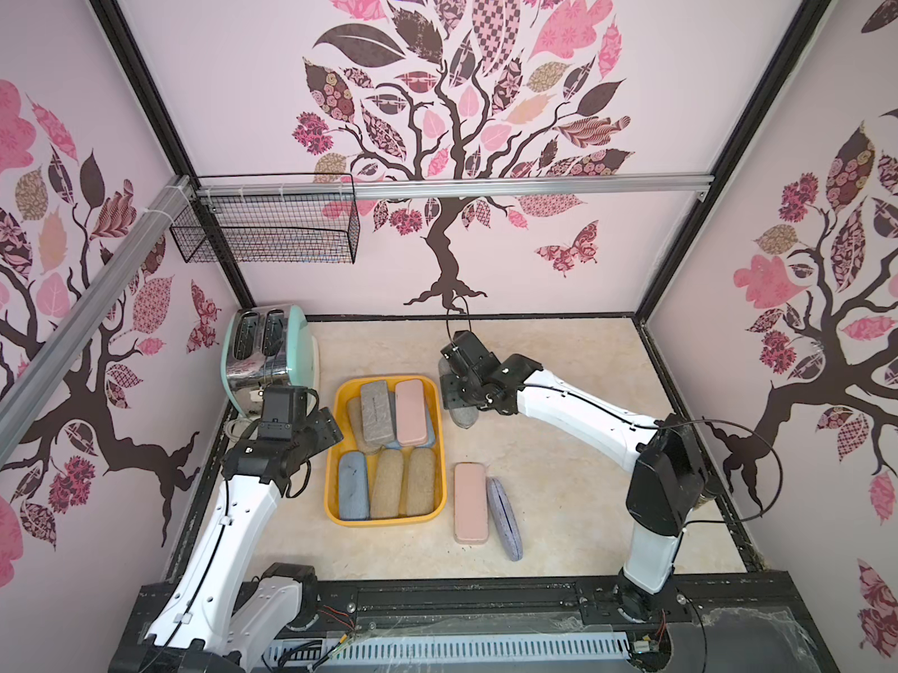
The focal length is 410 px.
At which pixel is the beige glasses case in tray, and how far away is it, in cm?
(419, 483), 86.8 cm
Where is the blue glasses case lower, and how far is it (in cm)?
(393, 445), 92.7 cm
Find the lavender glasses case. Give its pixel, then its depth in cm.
(502, 510), 81.2 cm
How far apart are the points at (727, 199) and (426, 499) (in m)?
0.961
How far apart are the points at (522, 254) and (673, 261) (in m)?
0.402
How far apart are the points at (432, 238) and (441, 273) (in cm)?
12.5
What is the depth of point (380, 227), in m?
1.059
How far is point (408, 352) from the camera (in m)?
1.157
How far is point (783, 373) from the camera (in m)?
0.788
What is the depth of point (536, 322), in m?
1.234
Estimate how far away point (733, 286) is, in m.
0.910
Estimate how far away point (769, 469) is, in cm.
83.3
